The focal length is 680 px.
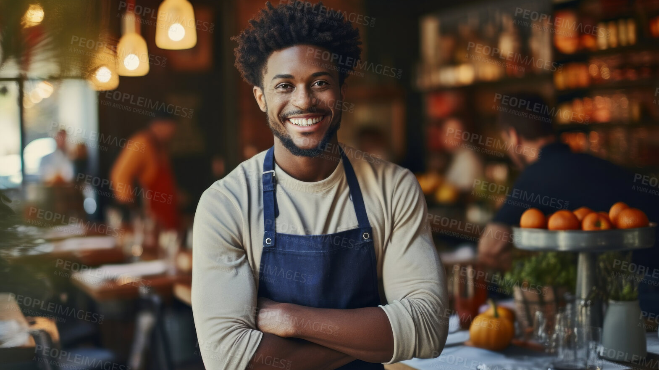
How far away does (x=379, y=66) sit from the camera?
7.07 m

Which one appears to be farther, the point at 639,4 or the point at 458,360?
the point at 639,4

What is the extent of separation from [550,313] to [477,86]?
14.4 ft

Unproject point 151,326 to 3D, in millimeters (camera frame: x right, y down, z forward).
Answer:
(-1071, 852, 4094)

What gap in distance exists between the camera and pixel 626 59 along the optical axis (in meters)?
4.85

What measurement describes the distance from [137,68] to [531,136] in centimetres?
221

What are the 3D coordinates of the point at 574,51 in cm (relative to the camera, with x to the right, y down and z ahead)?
(187, -102, 522)

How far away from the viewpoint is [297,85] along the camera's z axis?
69.8 inches

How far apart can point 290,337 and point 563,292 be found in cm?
111

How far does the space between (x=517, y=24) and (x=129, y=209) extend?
3.91 m

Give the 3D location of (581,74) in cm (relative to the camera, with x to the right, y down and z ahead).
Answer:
(191, -84, 517)

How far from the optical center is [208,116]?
22.7 feet

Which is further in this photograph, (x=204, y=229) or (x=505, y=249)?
(x=505, y=249)

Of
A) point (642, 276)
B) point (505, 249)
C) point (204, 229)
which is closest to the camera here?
point (204, 229)

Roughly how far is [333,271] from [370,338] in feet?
0.69

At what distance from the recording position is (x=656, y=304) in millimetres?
2692

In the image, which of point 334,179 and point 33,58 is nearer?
point 334,179

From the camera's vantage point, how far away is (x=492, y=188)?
6.16 m

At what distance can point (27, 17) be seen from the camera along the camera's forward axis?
2.35 metres

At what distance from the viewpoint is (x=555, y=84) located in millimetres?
5429

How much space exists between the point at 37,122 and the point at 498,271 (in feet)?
7.54

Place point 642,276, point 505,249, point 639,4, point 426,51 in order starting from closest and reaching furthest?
point 642,276
point 505,249
point 639,4
point 426,51

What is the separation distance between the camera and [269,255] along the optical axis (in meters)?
1.81
